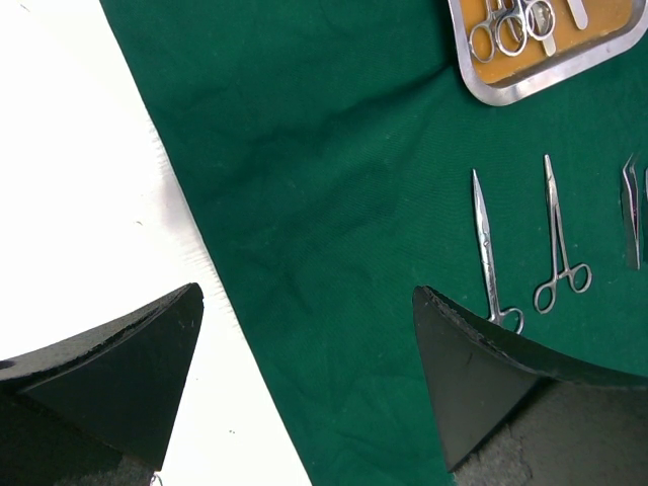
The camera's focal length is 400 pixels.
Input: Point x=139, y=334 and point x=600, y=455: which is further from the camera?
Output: point x=139, y=334
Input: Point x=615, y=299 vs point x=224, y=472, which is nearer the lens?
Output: point x=224, y=472
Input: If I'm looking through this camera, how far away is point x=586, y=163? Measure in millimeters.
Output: 334
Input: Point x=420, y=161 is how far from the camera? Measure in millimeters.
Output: 278
